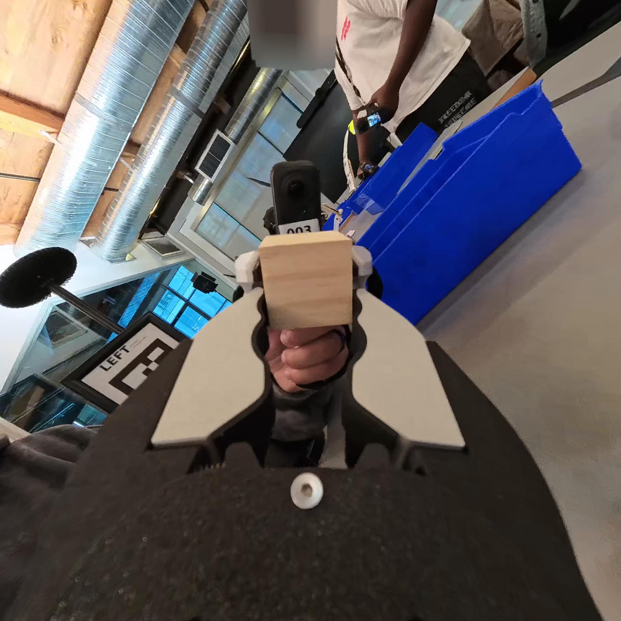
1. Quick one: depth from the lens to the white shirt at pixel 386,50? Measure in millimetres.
974 mm
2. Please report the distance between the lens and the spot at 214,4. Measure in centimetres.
244.3 cm
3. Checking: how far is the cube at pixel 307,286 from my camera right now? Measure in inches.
4.5 in
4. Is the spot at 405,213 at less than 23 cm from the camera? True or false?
false
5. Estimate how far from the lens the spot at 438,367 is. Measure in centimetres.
8.2 cm
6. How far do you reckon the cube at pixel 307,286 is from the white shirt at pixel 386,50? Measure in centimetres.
132.0 cm
